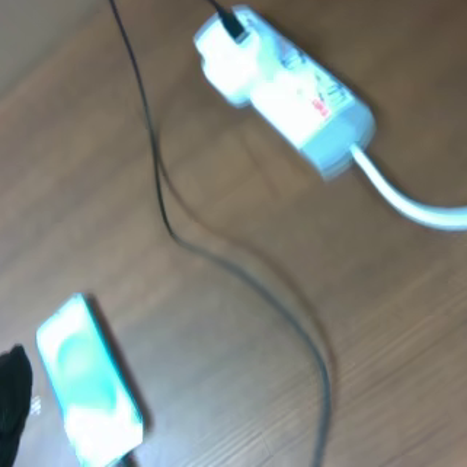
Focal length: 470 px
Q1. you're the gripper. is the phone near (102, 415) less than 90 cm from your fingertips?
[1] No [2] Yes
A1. 2

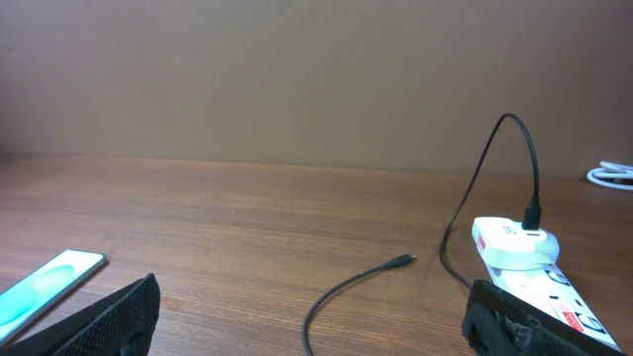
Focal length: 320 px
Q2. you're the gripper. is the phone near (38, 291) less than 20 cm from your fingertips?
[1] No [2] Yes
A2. 1

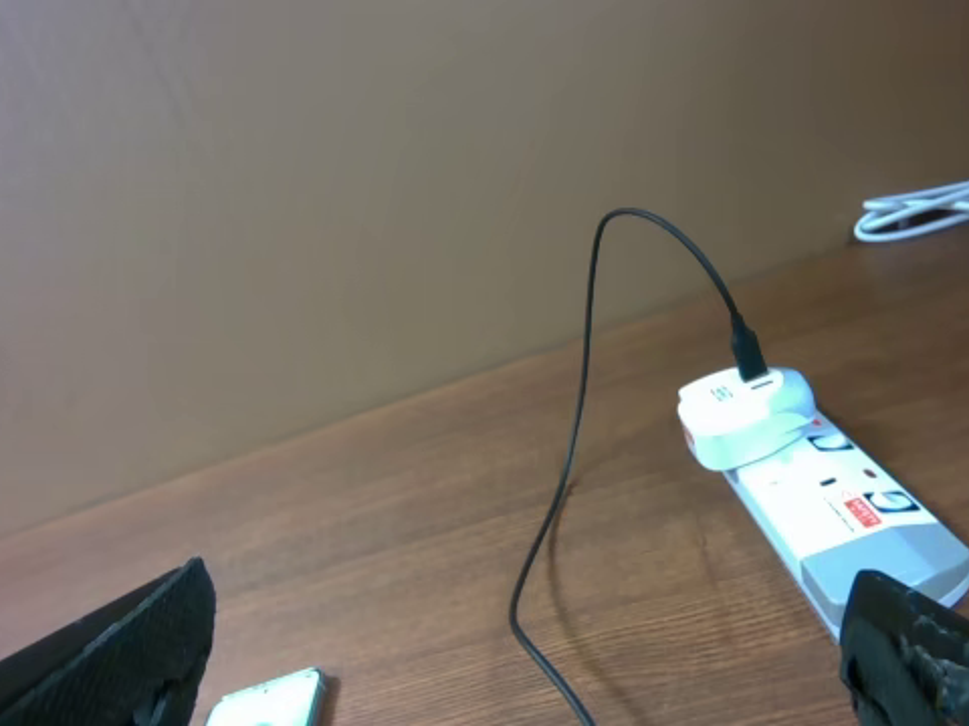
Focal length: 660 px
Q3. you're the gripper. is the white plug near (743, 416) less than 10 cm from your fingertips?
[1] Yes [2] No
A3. 2

